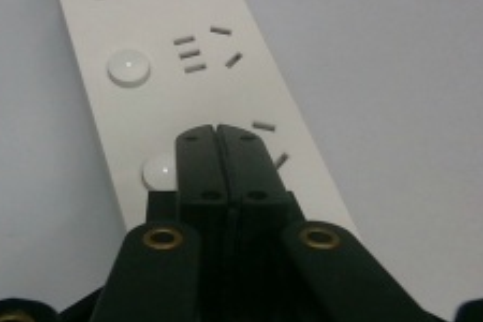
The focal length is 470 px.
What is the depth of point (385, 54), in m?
0.21
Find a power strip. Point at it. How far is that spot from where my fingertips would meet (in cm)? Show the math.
Where the fingertips would meet: pixel (203, 166), depth ≈ 10.8 cm
Power strip: pixel (177, 65), depth ≈ 16.6 cm
Forward = object depth - fingertip depth = 16.6 - 10.8 = 5.8 cm
Right of the fingertips ≈ -0.7 cm
Down from the fingertips ≈ -3.9 cm
Distance = √(forward² + right² + down²) = √(5.8² + (-0.7)² + (-3.9)²) = 7.0 cm
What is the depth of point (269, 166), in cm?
9.6
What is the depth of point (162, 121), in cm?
15.7
